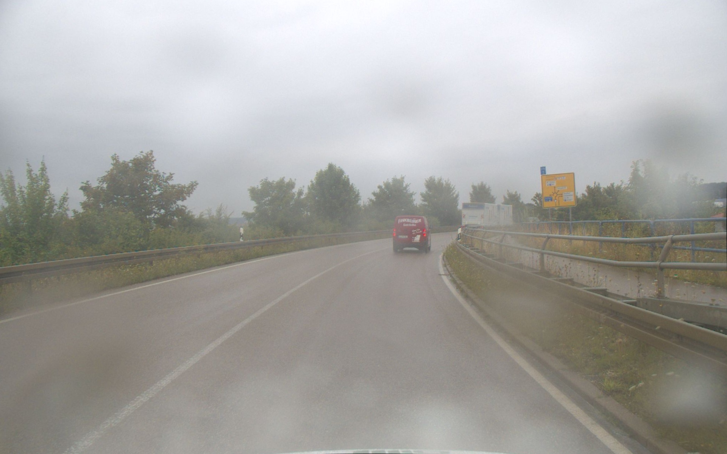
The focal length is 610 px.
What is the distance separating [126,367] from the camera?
21.7ft

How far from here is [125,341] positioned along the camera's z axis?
789 centimetres

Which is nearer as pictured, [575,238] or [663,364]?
[663,364]

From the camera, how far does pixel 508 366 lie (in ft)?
22.1

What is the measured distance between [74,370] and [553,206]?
69937 millimetres

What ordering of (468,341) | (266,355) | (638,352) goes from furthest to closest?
(468,341)
(266,355)
(638,352)

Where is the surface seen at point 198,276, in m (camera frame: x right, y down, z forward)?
(-4.89, 1.45, 17.49)

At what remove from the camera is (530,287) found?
10034 millimetres

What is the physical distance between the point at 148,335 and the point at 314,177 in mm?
50455

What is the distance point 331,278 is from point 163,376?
35.6 feet

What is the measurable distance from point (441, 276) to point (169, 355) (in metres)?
11.8

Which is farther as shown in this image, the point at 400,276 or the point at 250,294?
the point at 400,276

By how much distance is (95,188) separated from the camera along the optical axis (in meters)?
24.1

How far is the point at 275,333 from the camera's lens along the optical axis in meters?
8.49

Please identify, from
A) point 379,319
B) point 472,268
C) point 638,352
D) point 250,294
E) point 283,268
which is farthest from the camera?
point 283,268

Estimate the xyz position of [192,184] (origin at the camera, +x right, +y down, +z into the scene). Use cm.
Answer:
(-798, -167, 2749)

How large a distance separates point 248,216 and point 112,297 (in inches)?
1248

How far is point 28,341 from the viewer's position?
791 cm

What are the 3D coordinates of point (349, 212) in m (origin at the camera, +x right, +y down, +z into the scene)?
(-1.87, -0.94, 57.13)

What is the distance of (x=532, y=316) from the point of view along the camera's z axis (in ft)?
26.6

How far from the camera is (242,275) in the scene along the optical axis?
58.5 ft

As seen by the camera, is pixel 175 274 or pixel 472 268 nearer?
pixel 472 268

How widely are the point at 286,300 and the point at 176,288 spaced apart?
3.62 metres
